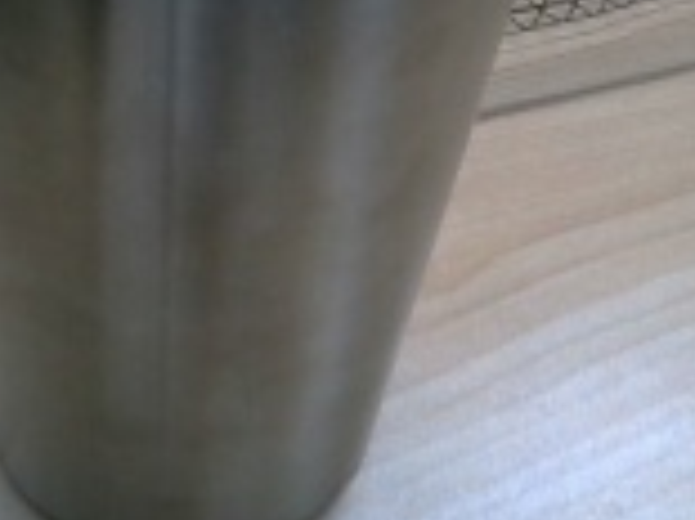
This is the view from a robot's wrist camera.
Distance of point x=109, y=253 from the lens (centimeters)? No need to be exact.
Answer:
13 centimeters
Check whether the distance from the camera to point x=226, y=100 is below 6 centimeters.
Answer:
no
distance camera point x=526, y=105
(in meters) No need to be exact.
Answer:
0.30 meters
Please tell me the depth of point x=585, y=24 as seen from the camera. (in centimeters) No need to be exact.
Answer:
33 centimeters
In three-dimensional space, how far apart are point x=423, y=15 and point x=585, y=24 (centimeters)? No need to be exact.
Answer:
24 centimeters
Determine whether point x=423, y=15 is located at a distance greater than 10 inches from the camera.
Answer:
no
